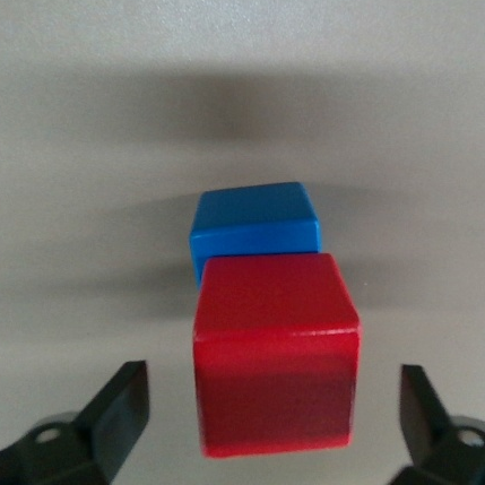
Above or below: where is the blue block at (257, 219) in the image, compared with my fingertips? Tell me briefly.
In the image, the blue block at (257, 219) is above the fingertips.
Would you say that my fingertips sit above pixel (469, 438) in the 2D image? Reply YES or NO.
YES.
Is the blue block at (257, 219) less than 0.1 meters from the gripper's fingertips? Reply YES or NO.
YES
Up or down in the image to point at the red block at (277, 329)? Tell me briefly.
Up from the camera's view.
